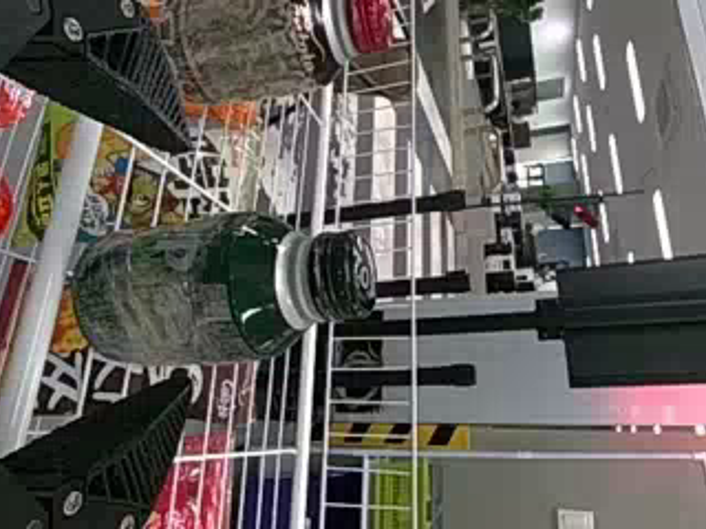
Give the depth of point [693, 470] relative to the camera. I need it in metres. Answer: Approximately 1.59 meters.
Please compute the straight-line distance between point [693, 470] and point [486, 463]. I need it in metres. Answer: Approximately 0.71 meters.
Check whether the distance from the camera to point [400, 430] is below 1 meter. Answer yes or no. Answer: No.
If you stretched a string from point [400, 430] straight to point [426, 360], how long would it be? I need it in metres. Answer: Approximately 0.33 meters.
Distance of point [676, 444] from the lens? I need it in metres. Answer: Approximately 1.65 meters.
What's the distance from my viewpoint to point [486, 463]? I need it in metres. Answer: Approximately 1.84 meters.
